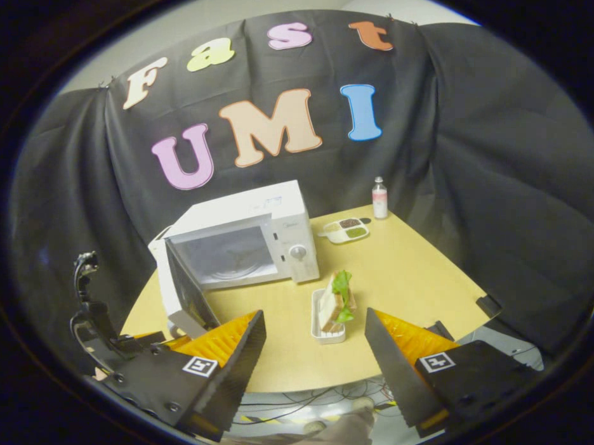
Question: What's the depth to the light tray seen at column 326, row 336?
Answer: Around 15.3in

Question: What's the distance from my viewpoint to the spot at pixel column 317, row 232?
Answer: Around 32.2in

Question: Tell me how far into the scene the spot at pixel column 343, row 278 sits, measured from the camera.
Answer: Around 15.9in

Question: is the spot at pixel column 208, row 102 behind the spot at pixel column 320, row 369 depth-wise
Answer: Yep

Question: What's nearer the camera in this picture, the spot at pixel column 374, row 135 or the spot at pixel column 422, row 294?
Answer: The spot at pixel column 422, row 294

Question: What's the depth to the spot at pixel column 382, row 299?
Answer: Around 17.6in

